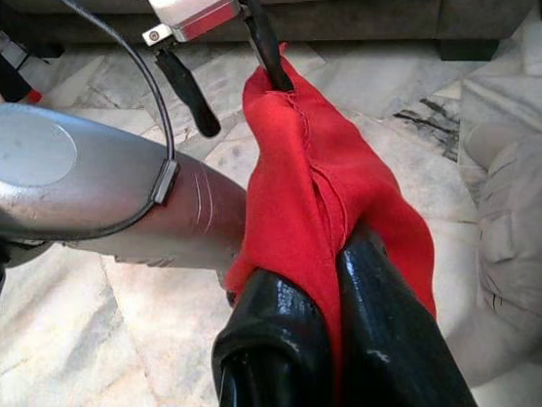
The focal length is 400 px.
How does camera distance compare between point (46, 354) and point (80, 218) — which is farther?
point (46, 354)

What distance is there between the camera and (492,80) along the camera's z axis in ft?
3.140

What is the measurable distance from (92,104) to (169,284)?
788 mm

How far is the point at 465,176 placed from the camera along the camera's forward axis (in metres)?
0.852

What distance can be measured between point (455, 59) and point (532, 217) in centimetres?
60.2

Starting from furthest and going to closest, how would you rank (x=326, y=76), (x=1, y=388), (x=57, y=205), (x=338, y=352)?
(x=326, y=76) > (x=1, y=388) > (x=57, y=205) > (x=338, y=352)

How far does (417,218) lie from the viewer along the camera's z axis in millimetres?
116

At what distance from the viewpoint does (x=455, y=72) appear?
999mm

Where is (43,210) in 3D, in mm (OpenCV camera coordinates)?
(-128, 4, 218)

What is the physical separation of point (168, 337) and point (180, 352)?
0.159 feet

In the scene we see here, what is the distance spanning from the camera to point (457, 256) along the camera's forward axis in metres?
0.771

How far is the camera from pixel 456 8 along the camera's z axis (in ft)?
2.896

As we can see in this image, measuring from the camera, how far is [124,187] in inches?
9.55

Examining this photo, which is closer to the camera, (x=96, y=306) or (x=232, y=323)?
(x=232, y=323)

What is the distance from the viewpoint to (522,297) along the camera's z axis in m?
0.572

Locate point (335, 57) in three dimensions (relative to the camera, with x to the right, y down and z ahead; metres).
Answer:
(0.188, -0.427, 1.143)

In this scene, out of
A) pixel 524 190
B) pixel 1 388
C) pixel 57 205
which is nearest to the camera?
pixel 57 205

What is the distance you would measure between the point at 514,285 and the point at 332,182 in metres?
0.618

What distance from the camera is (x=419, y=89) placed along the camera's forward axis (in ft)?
3.280

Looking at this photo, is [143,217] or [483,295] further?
[483,295]

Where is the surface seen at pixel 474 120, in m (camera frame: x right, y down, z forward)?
(0.473, -0.193, 0.913)

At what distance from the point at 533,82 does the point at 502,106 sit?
10.1 centimetres

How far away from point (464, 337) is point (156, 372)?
603mm
